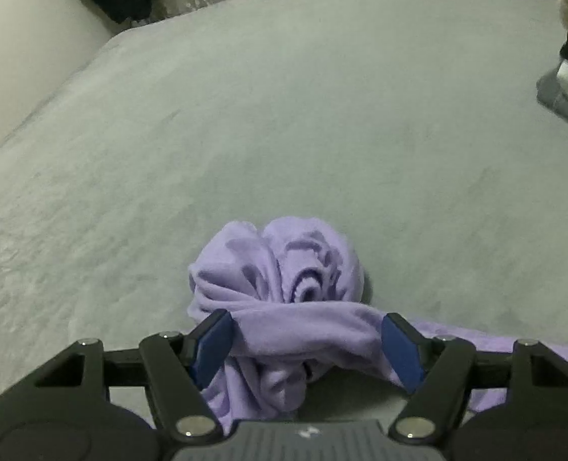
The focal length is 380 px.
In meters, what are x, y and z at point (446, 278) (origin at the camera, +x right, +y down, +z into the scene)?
(0.096, 0.029, 0.209)

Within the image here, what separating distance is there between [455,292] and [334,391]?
0.293 ft

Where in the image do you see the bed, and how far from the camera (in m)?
[302, 120], 0.392 m

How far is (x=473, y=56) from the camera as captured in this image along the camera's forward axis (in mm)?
392

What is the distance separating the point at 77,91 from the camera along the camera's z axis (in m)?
1.032

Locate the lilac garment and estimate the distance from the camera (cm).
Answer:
(302, 265), 16.8 cm

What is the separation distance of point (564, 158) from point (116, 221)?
42.8 centimetres

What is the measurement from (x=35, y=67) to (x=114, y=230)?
2175 millimetres

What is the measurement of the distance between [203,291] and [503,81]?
1.215 ft

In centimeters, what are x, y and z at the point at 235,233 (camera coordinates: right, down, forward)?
(-2.4, 0.1, 19.0)

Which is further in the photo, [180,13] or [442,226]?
[180,13]

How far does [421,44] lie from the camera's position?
1.498 feet

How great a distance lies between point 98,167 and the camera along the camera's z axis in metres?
0.500

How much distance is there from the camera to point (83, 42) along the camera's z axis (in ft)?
6.683

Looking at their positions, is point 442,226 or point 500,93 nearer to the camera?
point 442,226

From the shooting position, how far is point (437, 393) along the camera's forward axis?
68 millimetres

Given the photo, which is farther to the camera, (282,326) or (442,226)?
(442,226)

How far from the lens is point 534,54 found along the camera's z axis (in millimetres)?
360

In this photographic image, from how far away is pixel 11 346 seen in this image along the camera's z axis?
29.4 cm
